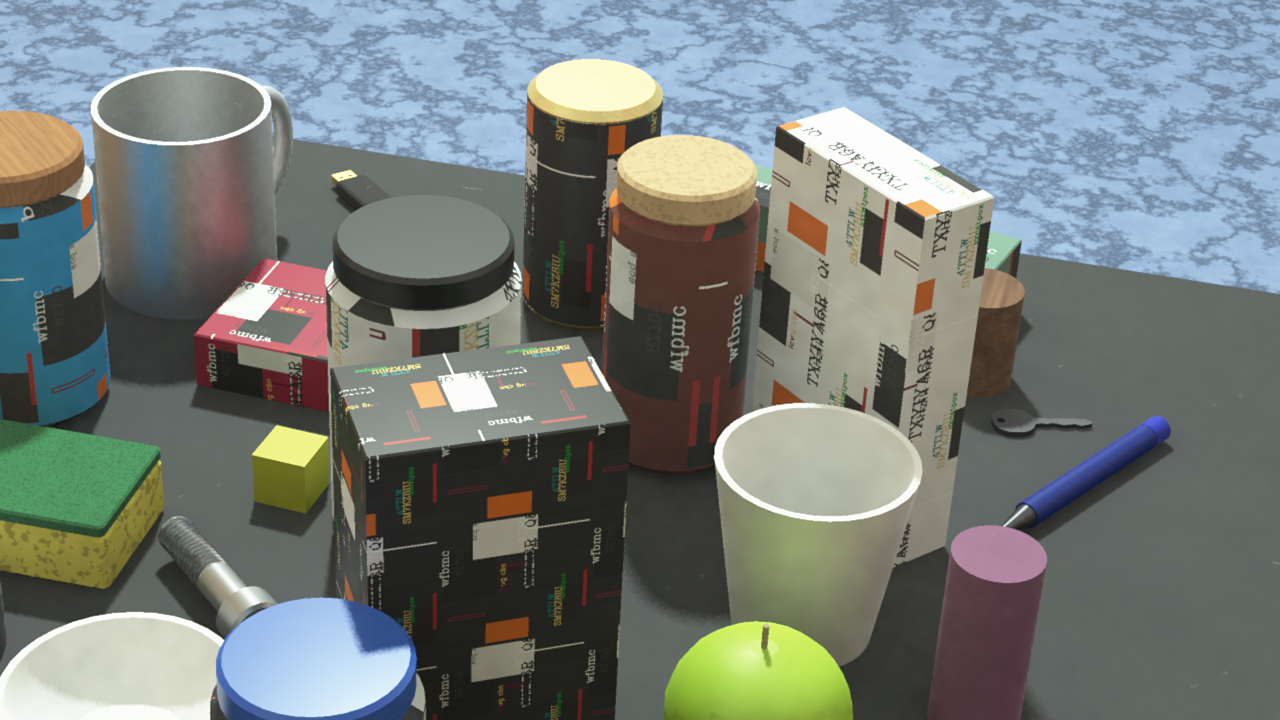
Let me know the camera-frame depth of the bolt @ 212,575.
96.8 cm

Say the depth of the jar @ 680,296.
102.1 cm

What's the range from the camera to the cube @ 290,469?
103.0 cm

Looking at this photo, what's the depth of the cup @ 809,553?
92.0 cm

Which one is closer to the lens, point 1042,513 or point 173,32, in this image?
point 1042,513

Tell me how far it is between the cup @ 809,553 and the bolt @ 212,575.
24.7 cm

